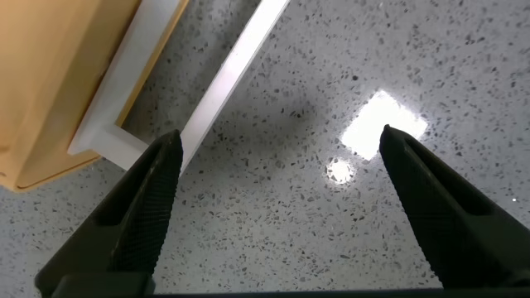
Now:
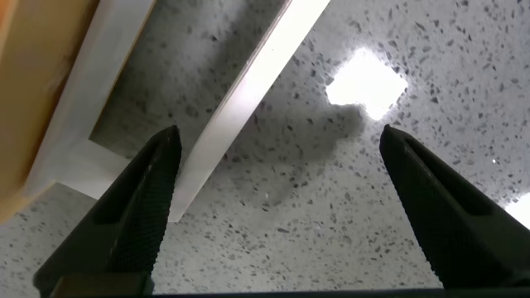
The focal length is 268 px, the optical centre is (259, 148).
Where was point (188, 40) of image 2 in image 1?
[281, 117]
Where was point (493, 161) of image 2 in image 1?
[514, 200]
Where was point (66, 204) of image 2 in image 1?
[180, 233]
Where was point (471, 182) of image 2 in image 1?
hidden
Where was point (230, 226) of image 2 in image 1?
[303, 252]
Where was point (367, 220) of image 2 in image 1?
[413, 248]
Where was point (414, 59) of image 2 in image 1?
[440, 126]
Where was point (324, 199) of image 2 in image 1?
[377, 230]
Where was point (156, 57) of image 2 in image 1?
[259, 128]
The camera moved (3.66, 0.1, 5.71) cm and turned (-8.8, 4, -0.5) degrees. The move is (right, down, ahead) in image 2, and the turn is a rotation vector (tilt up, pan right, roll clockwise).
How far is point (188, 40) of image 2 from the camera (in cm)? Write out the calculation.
Same point in image 1: (281, 117)
Lens distortion: small
Corrected for the turn = (281, 117) rotated by (8.8, -4, 0.5) degrees = (263, 74)
Shift in x = 263 - 188 = 75 px
Pixels from centre = 263 - 259 = 4 px
Depth = (focal length · move right - pixels from centre · move ahead) / shift = (268 · 3.66 - 4 · 5.71) / 75 = (980.88 - 22.84) / 75 = 958.04 / 75 = 12.8 cm
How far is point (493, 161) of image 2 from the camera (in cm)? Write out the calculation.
Same point in image 1: (514, 200)
Lens distortion: small
Corrected for the turn = (514, 200) rotated by (8.8, -4, 0.5) degrees = (476, 158)
Shift in x = 476 - 493 = -17 px
Pixels from centre = 476 - 259 = 217 px
Depth = (focal length · move right - pixels from centre · move ahead) / shift = (268 · 3.66 - 217 · 5.71) / (-17) = (980.88 - 1239.07) / (-17) = -258.19 / (-17) = 15.2 cm
